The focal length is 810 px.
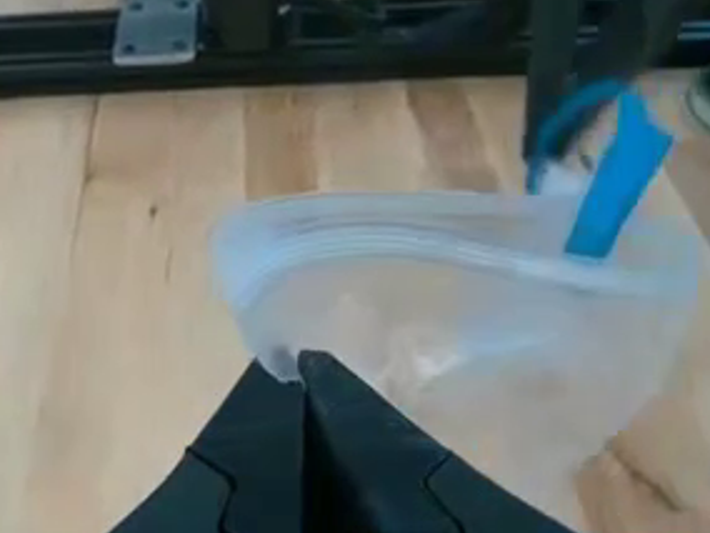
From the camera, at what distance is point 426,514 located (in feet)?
0.214

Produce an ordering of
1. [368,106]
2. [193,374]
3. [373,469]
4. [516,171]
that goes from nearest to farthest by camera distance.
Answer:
[373,469] → [193,374] → [516,171] → [368,106]

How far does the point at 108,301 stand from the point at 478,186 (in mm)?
202

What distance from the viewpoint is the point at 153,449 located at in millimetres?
314

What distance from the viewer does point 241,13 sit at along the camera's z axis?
0.471m

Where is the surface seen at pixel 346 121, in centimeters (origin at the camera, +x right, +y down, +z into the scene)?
(-0.6, -8.5, 47.8)

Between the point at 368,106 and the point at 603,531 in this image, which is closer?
the point at 603,531

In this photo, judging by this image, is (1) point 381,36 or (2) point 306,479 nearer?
(2) point 306,479

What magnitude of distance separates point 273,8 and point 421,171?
0.134 meters

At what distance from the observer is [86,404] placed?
32.7cm

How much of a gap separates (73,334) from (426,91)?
26.4 cm

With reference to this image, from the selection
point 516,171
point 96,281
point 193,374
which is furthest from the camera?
point 516,171

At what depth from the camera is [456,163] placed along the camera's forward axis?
1.490ft

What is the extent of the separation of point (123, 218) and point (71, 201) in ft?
0.111

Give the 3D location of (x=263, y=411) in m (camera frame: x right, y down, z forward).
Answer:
(-0.010, 0.015, 0.083)

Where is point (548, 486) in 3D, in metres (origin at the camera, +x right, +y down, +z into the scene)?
(0.070, 0.082, 0.317)

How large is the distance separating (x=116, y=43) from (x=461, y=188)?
0.232 meters

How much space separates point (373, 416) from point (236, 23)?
1.407ft

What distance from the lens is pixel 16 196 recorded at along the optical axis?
0.416m

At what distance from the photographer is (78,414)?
0.323m

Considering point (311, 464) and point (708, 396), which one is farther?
point (708, 396)

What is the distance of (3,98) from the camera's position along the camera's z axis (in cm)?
48.0

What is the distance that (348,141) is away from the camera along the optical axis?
46.4cm
